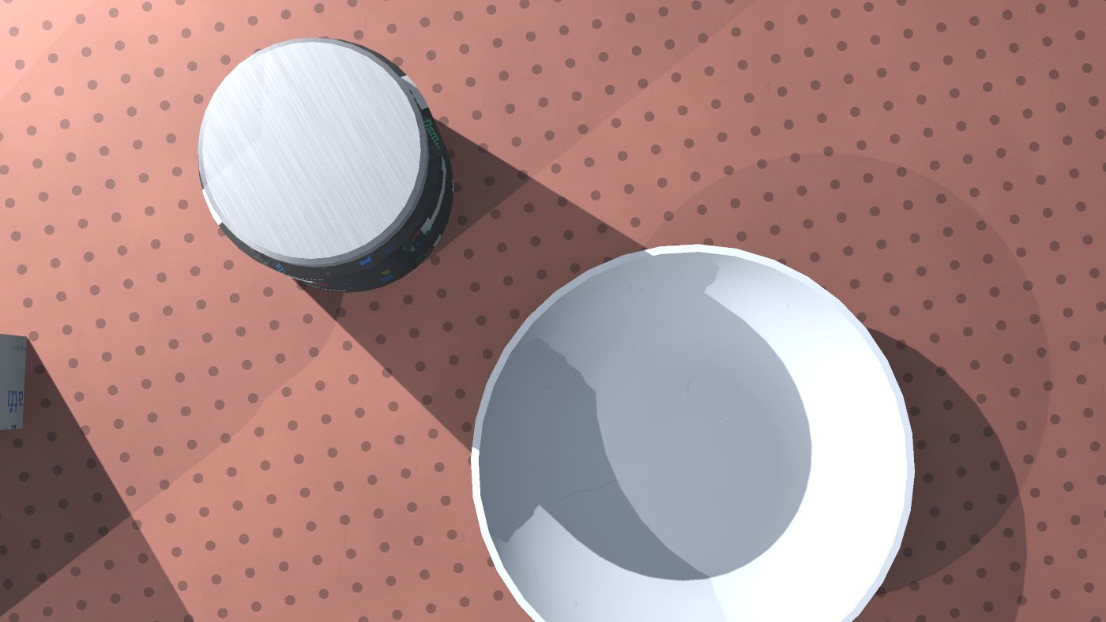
**How far from the camera would you say the surface at column 410, row 424 is?
A) 528 centimetres
B) 143 centimetres
C) 74 centimetres
D) 275 centimetres**
C

**How far from the camera would you say the bowl at pixel column 692, row 447 is?
A) 172 centimetres
B) 74 centimetres
C) 113 centimetres**
B

**How far from the camera would you say the surface at column 1053, row 218 is?
A) 37 centimetres
B) 153 centimetres
C) 75 centimetres**
C

**How far from the camera would you say the jar at pixel column 325, row 165 is?
A) 240 centimetres
B) 32 centimetres
C) 123 centimetres
D) 63 centimetres**
D

**How far from the camera would you say the surface at column 87, row 101 is?
A) 53 centimetres
B) 153 centimetres
C) 107 centimetres
D) 75 centimetres**
D

**How far from the camera would you say the surface at column 43, row 613 is?
A) 41 centimetres
B) 23 centimetres
C) 134 centimetres
D) 74 centimetres**
D

